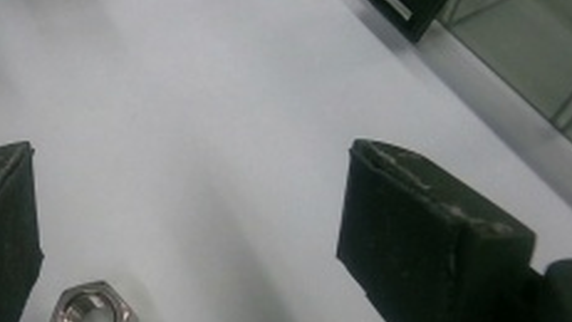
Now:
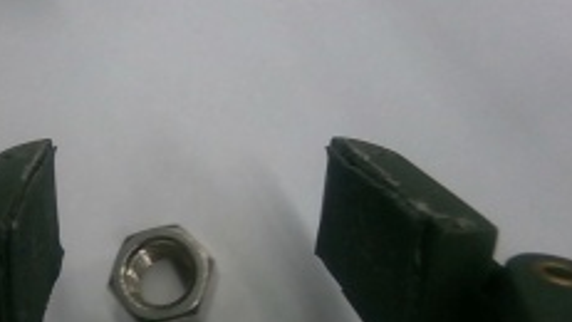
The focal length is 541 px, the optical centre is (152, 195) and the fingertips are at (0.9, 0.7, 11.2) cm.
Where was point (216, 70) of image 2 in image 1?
[147, 151]
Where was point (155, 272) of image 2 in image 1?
[87, 319]
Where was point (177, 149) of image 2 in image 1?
[111, 218]
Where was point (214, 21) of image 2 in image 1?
[147, 109]
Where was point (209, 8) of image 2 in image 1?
[143, 98]
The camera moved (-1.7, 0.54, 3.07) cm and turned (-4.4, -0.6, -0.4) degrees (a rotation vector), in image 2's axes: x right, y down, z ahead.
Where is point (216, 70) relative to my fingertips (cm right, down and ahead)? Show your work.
In image 1: (147, 151)
Lens distortion: small
Corrected for the turn = (147, 151) rotated by (4.4, 0.6, 0.4) degrees = (153, 109)
Parallax in x = 153 - 216 = -63 px
Pixels from centre = 153 - 152 = 1 px
Depth = (focal length · move right - pixels from centre · move ahead) / parallax = (541 · (-1.7) - 1 · 3.07) / (-63) = (-919.7 - 3.07) / (-63) = -922.77 / (-63) = 14.6 cm
Right of the camera = (x - centre x) · depth / focal length = (216 - 152) · 14.6 / 541 = 1.7 cm
Down from the camera = (y - centre y) · depth / focal length = (70 - 195) · 14.6 / 541 = -3.4 cm
From the fingertips = (right, down, depth) - fingertips = (1.7, -3.4, 14.6) - (0.9, 0.7, 11.2) = (0.8, -4.1, 3.4) cm
Would closing now pinch that exact spot? no
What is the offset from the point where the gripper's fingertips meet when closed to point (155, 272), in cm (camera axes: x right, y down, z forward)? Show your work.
In image 1: (87, 319)
Lens distortion: small
Corrected for the turn = (87, 319) rotated by (4.4, 0.6, 0.4) degrees = (93, 275)
Parallax in x = 93 - 155 = -62 px
Pixels from centre = 93 - 152 = -59 px
Depth = (focal length · move right - pixels from centre · move ahead) / parallax = (541 · (-1.7) - (-59) · 3.07) / (-62) = (-919.7 - (-181.13)) / (-62) = -738.57 / (-62) = 11.9 cm
Right of the camera = (x - centre x) · depth / focal length = (155 - 152) · 11.9 / 541 = 0.1 cm
Down from the camera = (y - centre y) · depth / focal length = (272 - 195) · 11.9 / 541 = 1.7 cm
From the fingertips = (right, down, depth) - fingertips = (0.1, 1.7, 11.9) - (0.9, 0.7, 11.2) = (-0.8, 1.0, 0.7) cm
Would closing now pinch that exact spot? maybe
